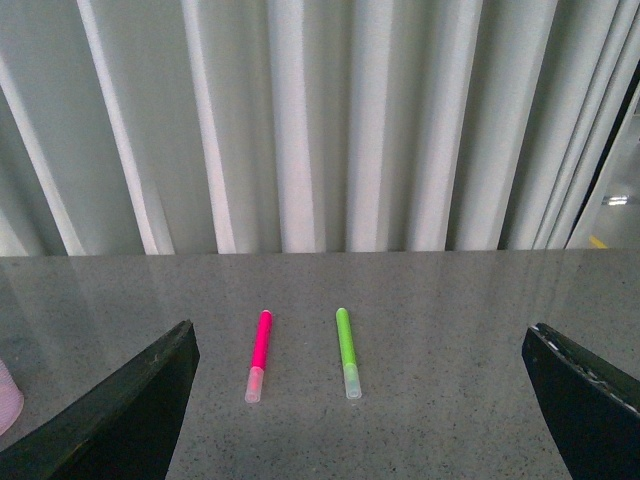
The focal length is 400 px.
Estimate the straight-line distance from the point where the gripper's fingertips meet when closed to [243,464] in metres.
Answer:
0.31

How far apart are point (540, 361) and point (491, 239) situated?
0.63 meters

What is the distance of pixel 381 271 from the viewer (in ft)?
2.07

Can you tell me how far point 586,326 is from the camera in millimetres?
503

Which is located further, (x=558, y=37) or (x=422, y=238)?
(x=422, y=238)

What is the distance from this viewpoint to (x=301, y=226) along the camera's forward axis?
0.67m

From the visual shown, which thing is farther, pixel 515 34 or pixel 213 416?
pixel 515 34

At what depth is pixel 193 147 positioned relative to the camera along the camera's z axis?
0.62m

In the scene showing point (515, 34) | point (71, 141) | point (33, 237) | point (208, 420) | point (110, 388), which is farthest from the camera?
point (33, 237)

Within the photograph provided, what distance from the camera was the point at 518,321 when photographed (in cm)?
51.5

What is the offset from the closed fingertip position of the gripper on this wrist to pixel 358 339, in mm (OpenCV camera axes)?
(39, 94, 388)

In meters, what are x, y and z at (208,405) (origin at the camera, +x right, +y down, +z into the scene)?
(-0.115, 0.165, 0.406)

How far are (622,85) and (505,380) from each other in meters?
0.42

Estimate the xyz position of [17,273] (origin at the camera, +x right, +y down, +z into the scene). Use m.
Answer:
(-0.485, 0.046, 0.631)

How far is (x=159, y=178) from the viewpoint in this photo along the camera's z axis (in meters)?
0.62

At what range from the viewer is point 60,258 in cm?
67.2

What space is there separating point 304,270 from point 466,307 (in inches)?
9.70

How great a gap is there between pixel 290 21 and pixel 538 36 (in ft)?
1.02

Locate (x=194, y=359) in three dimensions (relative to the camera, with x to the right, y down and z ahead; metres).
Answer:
(-0.032, 0.029, 0.100)

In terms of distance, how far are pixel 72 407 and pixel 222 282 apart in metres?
0.55

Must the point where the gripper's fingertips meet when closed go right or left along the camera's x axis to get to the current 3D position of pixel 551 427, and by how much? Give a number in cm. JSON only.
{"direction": "right", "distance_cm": 4.4}

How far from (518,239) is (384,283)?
0.867ft

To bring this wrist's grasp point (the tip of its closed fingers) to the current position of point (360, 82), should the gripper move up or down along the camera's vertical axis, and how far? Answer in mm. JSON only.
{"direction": "up", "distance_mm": 248}

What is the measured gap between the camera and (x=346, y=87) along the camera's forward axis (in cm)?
58.3

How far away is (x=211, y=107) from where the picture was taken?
0.55m

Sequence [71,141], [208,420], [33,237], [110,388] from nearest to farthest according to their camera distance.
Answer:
[110,388]
[208,420]
[71,141]
[33,237]

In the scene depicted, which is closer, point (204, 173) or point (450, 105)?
point (450, 105)
